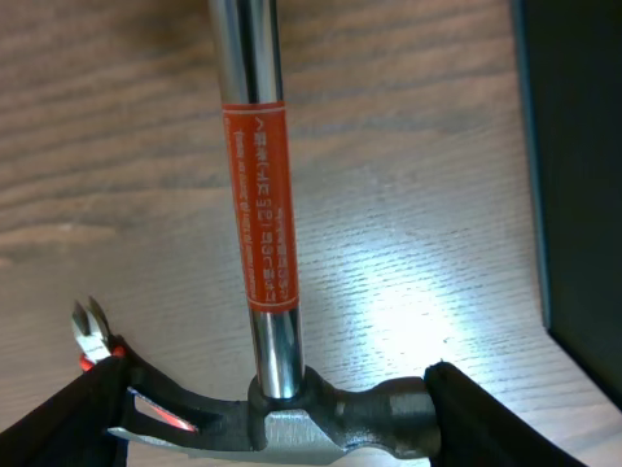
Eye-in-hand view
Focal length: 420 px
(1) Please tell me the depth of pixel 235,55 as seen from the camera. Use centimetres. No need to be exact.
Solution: 7 cm
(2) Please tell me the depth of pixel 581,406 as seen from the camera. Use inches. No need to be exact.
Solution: 10 in
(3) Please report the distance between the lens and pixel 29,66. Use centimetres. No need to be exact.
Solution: 18 cm
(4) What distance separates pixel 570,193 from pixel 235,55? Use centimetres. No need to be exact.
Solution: 16 cm
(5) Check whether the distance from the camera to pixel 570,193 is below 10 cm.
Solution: no
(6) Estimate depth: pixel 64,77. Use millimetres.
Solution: 178 mm
